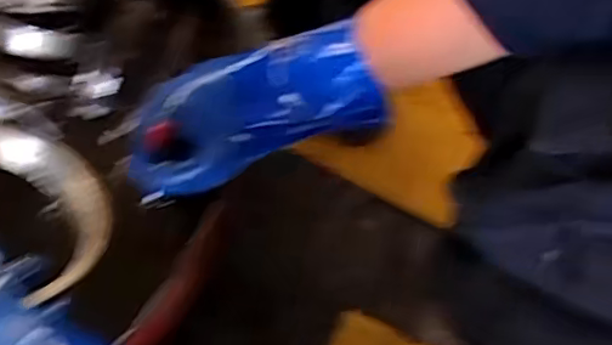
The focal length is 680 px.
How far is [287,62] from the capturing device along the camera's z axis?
1.637 ft

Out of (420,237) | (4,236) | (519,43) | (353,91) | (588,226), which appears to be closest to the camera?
(588,226)

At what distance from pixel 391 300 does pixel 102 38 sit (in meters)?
0.552

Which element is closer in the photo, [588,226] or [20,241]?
[588,226]

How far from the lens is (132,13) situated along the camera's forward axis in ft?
2.108

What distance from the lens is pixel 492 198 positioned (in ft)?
1.416

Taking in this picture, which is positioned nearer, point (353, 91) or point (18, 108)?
point (353, 91)

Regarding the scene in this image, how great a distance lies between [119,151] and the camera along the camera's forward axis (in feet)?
2.128

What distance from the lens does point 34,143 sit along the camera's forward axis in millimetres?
505

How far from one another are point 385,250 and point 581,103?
641 mm

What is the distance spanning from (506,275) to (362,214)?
59.8 cm

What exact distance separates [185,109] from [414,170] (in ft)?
1.691

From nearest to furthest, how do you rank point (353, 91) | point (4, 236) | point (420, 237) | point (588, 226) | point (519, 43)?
point (588, 226) → point (519, 43) → point (353, 91) → point (4, 236) → point (420, 237)

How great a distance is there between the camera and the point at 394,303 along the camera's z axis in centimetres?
98.3

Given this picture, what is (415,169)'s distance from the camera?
3.162 ft

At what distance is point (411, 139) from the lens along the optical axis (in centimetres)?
94.6

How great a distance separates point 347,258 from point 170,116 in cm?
54.4

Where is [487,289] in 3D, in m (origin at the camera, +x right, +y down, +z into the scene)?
(0.105, 0.068, 0.438)

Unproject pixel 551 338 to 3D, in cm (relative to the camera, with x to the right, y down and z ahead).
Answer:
(11.7, 7.9, 36.7)

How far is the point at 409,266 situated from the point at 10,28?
2.043 feet

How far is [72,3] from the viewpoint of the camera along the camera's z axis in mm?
633

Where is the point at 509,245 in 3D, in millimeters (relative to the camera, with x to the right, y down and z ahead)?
(108, 39, 401)

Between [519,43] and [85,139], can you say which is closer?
[519,43]
